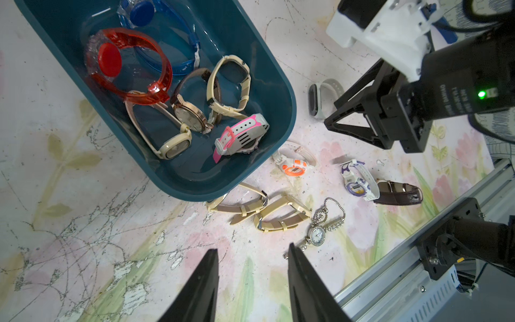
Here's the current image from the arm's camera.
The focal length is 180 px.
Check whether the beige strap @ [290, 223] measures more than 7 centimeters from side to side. Nope.
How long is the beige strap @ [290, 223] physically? 5.9 centimeters.
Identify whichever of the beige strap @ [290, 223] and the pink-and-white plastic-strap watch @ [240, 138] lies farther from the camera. The beige strap.
